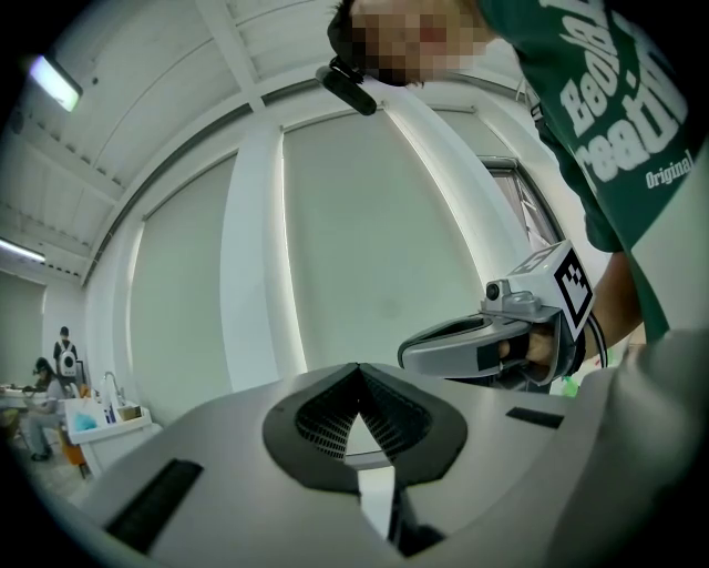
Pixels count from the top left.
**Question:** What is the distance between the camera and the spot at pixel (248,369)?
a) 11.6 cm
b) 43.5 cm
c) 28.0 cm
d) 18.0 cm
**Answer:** b) 43.5 cm

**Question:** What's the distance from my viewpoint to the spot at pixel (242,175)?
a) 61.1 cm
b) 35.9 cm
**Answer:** a) 61.1 cm

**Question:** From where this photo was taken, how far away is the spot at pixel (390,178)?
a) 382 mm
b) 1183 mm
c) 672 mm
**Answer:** c) 672 mm

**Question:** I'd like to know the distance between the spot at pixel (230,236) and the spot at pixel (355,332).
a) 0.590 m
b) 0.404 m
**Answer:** a) 0.590 m

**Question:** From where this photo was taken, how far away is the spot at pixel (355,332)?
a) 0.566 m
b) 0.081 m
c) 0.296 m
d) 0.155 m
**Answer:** a) 0.566 m

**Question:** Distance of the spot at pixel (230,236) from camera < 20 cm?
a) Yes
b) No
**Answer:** b) No

